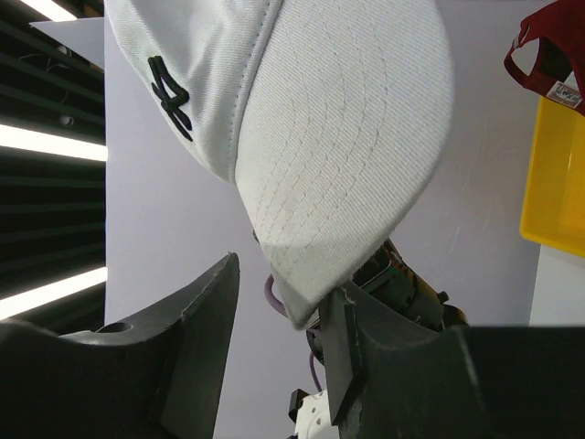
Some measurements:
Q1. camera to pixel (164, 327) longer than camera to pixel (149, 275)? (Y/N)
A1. N

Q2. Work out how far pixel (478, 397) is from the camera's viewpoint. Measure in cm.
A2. ~3.0 centimeters

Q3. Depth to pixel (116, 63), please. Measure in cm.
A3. ~81.8 centimeters

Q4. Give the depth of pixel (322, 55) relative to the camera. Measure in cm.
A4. ~11.7 centimeters

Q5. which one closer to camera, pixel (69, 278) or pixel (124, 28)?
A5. Pixel (124, 28)

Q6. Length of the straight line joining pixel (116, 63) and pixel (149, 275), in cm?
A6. ~50.1 centimeters

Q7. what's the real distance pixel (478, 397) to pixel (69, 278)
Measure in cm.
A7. ~294.7 centimeters

